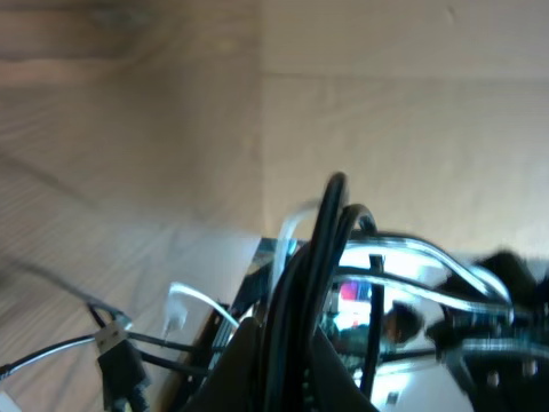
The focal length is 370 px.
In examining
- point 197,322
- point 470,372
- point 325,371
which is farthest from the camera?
point 197,322

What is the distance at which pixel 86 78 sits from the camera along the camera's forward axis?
0.272 m

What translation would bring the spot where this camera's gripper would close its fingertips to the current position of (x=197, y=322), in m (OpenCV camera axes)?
(-0.112, 0.134, 0.444)

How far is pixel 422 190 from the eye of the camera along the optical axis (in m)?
0.841

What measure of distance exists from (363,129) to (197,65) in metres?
0.446

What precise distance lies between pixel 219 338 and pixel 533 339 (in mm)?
474

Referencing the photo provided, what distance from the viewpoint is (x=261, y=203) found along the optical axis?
91.1 centimetres

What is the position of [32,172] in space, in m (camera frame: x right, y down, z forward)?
(-0.150, -0.021, 0.231)

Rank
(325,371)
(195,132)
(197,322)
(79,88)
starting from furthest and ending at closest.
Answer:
(197,322), (195,132), (79,88), (325,371)

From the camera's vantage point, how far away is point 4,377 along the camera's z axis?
21.9 centimetres

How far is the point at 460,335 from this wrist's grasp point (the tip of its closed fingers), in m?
0.128

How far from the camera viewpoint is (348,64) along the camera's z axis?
2.482 feet

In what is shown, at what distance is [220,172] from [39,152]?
0.358 m

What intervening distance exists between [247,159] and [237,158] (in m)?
0.077

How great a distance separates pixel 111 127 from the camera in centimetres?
30.7

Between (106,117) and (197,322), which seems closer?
(106,117)

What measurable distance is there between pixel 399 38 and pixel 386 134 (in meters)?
0.192

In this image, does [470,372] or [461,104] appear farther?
[461,104]

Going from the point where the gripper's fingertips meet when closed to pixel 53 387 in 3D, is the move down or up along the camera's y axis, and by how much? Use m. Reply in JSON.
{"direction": "down", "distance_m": 0.094}

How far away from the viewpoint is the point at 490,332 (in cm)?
18.3

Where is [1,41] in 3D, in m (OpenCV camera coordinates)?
(-0.150, -0.090, 0.204)

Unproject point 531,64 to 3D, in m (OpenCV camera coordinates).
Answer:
(0.489, -0.269, 0.693)

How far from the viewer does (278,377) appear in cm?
7.1

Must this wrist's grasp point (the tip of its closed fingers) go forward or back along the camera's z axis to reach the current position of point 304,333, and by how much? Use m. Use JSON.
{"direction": "back", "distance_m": 0.018}

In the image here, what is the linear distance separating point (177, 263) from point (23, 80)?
0.278 meters

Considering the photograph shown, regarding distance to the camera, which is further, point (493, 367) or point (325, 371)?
point (493, 367)

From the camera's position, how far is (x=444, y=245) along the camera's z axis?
0.893m
